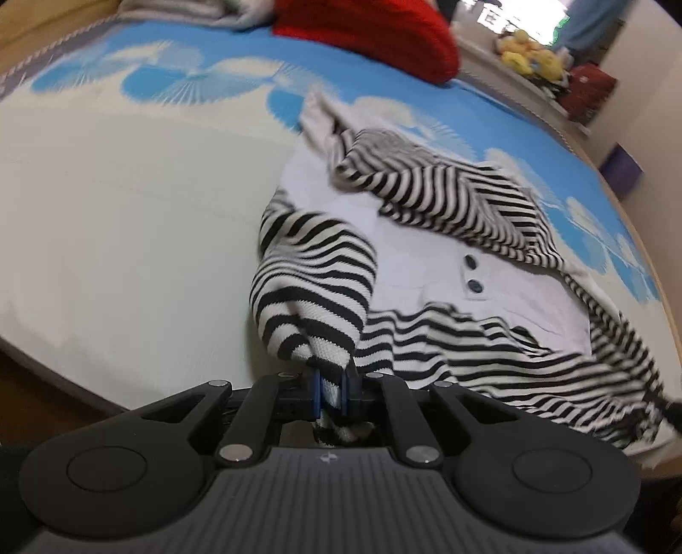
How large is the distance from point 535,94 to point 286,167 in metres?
1.547

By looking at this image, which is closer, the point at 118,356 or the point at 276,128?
the point at 118,356

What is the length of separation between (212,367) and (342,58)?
2.748 feet

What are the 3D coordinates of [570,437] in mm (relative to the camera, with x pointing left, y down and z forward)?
(-58, 36, 55)

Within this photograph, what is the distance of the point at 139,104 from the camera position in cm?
36.6

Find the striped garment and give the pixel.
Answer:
(426,272)

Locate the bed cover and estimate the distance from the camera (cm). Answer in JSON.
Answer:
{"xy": [127, 222], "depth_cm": 26.2}

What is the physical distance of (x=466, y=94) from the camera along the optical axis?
2.836 ft

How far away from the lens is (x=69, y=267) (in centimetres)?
22.5

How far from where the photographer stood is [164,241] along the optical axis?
263mm

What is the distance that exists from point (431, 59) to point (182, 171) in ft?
2.744

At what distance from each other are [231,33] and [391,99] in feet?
1.622

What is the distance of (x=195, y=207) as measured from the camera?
293 millimetres

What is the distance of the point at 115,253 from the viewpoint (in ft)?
0.797

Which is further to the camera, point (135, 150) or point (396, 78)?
point (396, 78)

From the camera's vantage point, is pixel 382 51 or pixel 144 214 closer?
pixel 144 214

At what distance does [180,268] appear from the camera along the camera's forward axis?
0.254 meters

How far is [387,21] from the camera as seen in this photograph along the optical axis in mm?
647

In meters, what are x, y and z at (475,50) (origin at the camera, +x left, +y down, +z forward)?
(-0.641, -1.079, 1.038)
